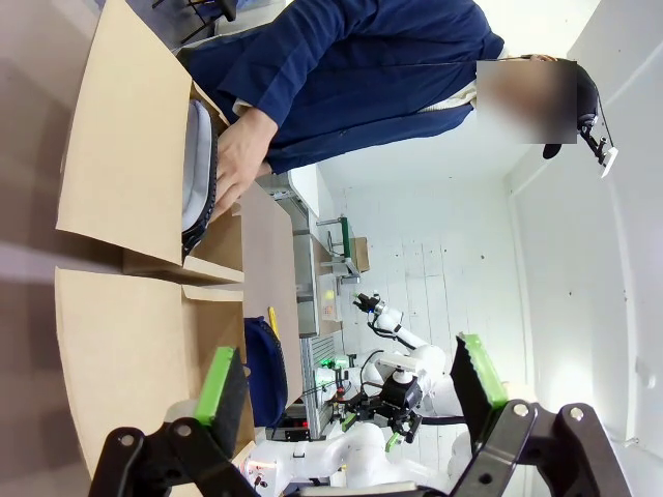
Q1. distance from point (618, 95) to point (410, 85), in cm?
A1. 196.7 cm.

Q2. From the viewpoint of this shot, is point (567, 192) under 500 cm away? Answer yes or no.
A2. Yes.

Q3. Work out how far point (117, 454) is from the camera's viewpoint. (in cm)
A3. 7.6 cm.

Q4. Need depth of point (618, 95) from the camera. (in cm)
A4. 165.7 cm.

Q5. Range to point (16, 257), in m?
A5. 0.238 m.

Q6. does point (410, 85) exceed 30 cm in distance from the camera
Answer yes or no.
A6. Yes.

